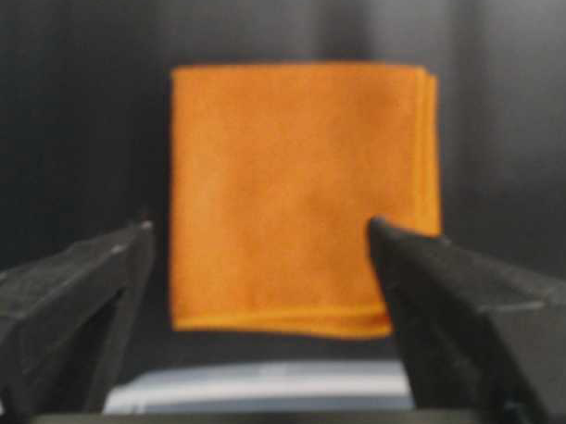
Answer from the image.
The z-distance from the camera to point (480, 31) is 34.9 centimetres.
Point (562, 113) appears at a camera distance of 34.7 centimetres.
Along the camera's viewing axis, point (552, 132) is 34.7 centimetres out.
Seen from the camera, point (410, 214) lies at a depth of 33.4 centimetres.
